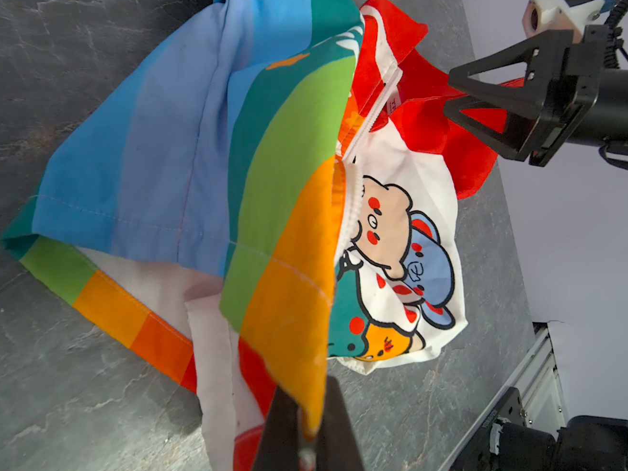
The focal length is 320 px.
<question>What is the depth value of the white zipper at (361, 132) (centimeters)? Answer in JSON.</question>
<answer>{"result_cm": 26.9}</answer>
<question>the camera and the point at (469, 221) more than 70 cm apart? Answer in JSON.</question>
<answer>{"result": false}</answer>
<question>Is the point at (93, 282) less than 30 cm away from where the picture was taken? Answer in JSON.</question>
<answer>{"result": true}</answer>
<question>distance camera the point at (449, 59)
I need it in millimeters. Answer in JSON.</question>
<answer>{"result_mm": 547}</answer>
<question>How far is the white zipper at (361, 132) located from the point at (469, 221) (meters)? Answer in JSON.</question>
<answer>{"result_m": 0.321}</answer>
